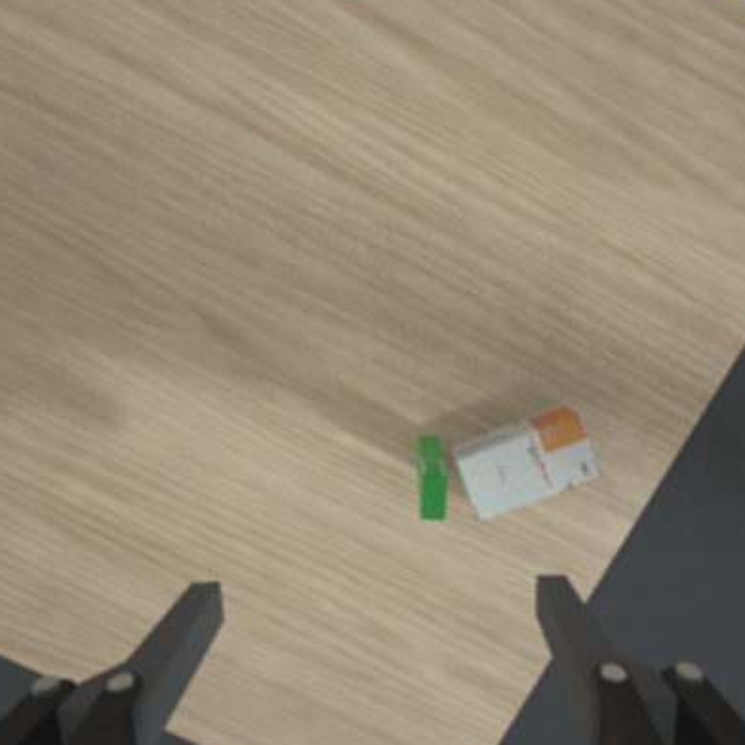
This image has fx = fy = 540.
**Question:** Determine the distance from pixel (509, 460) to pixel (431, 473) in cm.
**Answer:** about 4.8 centimetres

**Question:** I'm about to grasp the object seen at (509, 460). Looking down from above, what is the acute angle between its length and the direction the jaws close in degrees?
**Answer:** about 20°

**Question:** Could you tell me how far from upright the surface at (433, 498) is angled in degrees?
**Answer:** about 89°

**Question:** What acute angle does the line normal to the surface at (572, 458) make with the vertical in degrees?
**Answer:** about 0°

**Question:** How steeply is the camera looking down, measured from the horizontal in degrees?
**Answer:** about 83°

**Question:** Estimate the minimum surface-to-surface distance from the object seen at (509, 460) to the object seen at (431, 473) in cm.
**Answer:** about 0.6 centimetres

